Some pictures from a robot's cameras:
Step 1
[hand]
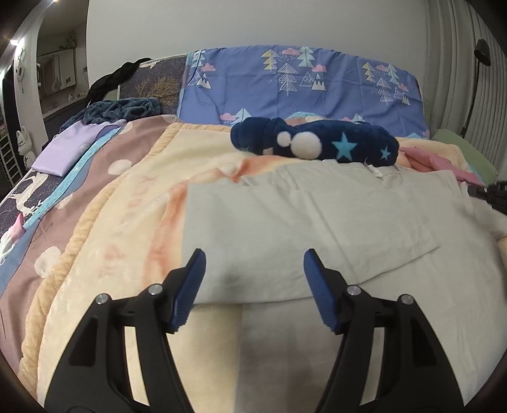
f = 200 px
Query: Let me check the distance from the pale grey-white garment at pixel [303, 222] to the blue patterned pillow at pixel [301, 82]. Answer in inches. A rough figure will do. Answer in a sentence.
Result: That's roughly 36 inches.
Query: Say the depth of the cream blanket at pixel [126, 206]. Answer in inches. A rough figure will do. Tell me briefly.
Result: 10 inches or so.
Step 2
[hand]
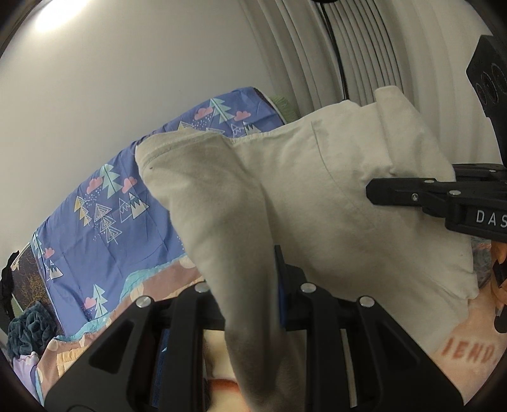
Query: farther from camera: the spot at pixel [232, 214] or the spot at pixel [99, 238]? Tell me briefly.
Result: The spot at pixel [99, 238], by depth.
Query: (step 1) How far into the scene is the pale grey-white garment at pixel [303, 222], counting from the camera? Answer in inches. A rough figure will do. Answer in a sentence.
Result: I'd estimate 9 inches.
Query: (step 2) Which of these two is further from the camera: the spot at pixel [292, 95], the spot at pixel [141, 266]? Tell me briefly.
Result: The spot at pixel [292, 95], I'd say.
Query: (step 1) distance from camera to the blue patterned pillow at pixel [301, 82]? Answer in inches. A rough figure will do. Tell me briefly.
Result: 33 inches, roughly.
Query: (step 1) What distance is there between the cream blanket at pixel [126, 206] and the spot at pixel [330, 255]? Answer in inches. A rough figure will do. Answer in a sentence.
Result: It's about 12 inches.
